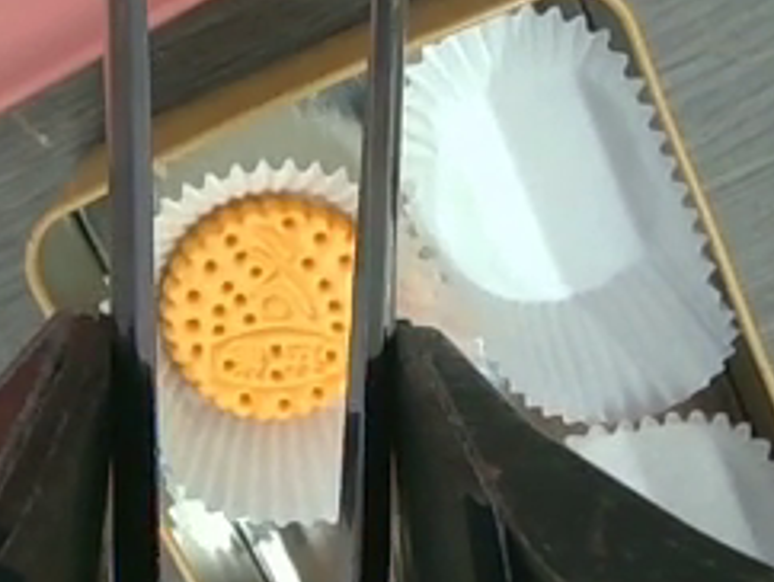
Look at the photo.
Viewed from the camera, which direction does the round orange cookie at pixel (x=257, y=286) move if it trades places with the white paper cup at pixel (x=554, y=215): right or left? Right.
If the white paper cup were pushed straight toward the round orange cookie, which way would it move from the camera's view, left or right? Left.
